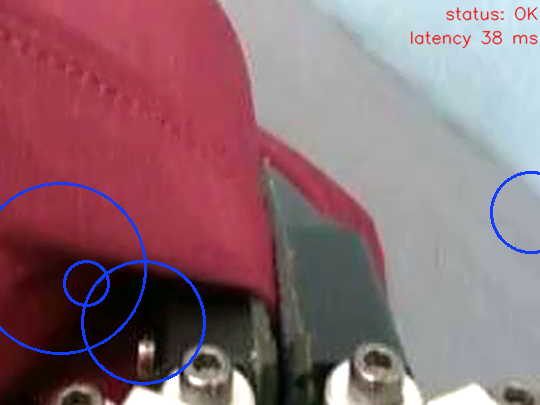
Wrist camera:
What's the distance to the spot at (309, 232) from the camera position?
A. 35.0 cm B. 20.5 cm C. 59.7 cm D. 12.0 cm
D.
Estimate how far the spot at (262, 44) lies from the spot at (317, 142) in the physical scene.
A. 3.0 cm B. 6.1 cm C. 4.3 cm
B.
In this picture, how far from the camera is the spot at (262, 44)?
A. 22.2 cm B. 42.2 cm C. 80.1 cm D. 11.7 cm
B.
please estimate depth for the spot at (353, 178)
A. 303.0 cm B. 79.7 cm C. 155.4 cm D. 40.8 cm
D.
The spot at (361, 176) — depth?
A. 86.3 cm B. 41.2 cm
B.
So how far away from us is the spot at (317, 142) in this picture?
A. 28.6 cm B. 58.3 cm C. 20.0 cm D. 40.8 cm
D.
